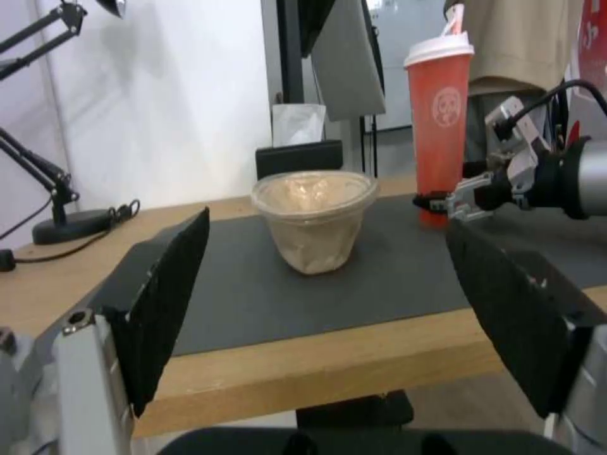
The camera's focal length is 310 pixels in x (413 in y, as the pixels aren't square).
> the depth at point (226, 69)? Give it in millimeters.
783
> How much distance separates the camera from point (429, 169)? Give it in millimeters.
399
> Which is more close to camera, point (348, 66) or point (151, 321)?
point (151, 321)
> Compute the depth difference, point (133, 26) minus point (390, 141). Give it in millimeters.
-2009
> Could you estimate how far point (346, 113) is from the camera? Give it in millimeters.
1938
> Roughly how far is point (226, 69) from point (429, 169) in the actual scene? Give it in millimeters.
585
